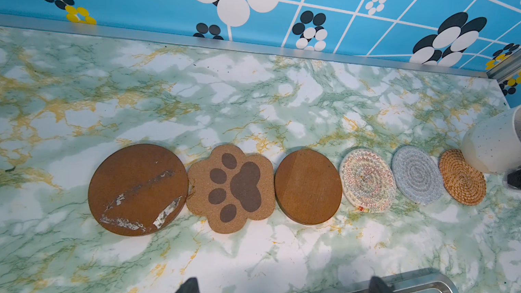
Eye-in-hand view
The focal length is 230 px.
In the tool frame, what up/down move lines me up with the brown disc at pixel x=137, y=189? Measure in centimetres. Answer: 7.5cm down
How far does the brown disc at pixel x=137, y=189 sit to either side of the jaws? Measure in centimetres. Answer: 18.0cm to the left
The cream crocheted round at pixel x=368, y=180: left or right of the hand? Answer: Right
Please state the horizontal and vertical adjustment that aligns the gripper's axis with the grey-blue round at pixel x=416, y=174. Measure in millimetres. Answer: 252mm to the right, 126mm down
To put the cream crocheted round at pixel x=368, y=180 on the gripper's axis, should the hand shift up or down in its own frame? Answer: Down
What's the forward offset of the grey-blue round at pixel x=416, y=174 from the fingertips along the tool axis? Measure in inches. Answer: 11.9in
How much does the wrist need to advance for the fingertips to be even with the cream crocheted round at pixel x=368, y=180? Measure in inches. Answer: 10.7in
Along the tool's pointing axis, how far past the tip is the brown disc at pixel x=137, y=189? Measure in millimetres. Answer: 182mm
